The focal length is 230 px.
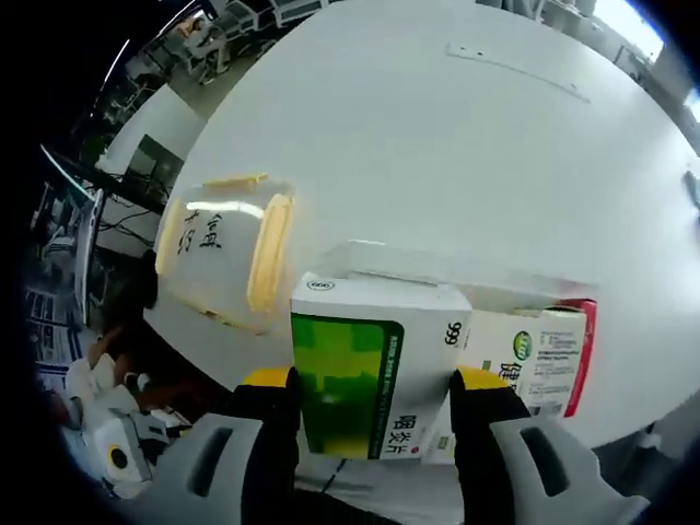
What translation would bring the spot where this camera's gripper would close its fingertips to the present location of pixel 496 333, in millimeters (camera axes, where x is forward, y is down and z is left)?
(2, -13, -66)

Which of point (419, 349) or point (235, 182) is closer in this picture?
point (419, 349)

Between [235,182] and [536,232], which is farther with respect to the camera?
[235,182]

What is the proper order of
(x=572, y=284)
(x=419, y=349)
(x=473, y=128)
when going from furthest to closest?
(x=473, y=128)
(x=572, y=284)
(x=419, y=349)

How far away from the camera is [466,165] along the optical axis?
0.697 ft

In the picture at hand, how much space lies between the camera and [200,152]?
0.295m

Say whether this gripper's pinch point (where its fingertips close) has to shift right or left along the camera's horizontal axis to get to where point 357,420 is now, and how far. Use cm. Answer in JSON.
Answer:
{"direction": "left", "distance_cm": 2.0}

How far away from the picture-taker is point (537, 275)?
0.182m

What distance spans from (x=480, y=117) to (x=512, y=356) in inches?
10.45

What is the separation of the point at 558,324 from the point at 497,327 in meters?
0.054

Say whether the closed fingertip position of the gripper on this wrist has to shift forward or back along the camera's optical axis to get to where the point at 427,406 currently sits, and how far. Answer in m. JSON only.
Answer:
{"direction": "back", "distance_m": 0.028}

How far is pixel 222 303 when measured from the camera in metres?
0.224

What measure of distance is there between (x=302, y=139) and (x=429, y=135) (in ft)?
0.508

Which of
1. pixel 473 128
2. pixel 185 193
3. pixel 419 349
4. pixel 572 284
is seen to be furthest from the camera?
pixel 185 193

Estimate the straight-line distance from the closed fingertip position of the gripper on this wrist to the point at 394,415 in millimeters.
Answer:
34

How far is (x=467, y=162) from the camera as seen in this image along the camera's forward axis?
0.699ft

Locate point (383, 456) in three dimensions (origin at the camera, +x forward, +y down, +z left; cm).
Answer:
(10.9, 11.9, -0.5)

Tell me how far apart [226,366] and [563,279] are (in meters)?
0.380

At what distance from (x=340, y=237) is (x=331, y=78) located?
28.1 cm

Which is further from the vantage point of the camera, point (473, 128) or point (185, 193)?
point (185, 193)

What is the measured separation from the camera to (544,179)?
19.7 cm

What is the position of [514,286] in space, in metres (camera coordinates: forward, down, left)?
(0.185, 0.018, -0.128)

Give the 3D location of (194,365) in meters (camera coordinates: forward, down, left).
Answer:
(0.224, 0.137, 0.247)

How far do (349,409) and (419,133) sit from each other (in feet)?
0.861

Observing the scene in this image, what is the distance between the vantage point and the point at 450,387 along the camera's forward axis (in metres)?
0.095

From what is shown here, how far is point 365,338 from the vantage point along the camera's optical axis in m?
0.089

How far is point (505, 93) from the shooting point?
0.227 metres
